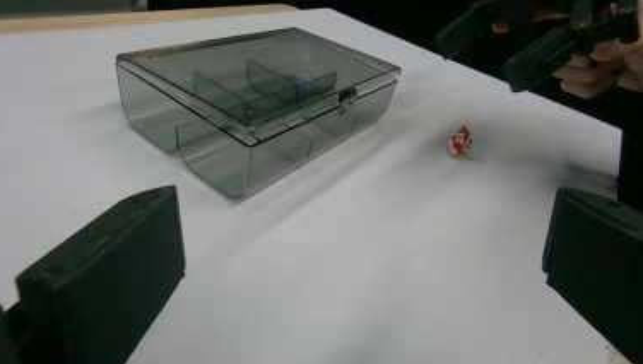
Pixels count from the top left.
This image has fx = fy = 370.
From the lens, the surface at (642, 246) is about 63 mm away.
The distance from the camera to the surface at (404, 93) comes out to 420 mm.
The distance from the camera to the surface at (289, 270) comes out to 197 mm.
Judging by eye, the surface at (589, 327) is 209 mm from the camera.
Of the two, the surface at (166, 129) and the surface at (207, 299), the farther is the surface at (166, 129).
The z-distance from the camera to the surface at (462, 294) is 208 mm.
